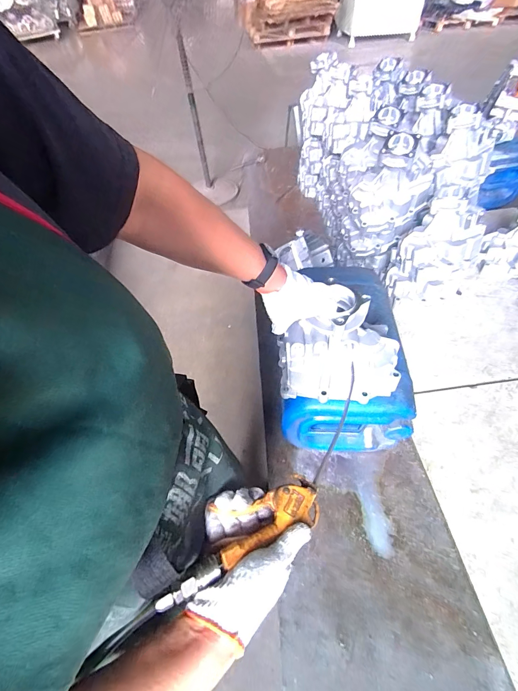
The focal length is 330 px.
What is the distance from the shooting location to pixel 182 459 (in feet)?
0.979

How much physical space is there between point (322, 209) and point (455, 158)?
550 mm

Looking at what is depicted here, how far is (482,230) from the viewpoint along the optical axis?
905 mm

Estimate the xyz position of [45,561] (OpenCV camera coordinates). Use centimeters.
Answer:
(-9.8, 9.9, 15.1)

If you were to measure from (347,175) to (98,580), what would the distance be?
4.117ft

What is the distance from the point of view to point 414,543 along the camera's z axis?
659 millimetres

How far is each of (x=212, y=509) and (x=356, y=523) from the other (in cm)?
45.7

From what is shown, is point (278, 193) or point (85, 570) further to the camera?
point (278, 193)

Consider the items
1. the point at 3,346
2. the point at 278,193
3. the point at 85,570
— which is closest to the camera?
the point at 3,346

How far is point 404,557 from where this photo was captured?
646 millimetres

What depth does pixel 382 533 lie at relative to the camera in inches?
26.56

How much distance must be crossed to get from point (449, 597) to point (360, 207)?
0.958 meters

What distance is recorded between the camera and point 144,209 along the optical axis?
323 millimetres

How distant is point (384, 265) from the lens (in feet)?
3.719

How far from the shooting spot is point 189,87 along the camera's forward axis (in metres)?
2.195

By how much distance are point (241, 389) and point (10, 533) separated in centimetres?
134.2

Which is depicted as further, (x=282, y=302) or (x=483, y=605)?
(x=483, y=605)

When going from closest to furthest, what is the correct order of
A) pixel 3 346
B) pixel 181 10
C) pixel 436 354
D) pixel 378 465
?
pixel 3 346 → pixel 378 465 → pixel 436 354 → pixel 181 10

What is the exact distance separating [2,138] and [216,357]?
1.430m

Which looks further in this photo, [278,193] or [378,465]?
[278,193]

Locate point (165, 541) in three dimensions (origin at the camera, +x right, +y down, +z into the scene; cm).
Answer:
(-7.7, 16.3, 27.2)

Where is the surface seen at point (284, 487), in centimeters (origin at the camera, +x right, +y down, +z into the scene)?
(3.2, 17.2, 39.5)

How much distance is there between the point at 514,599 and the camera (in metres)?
0.579
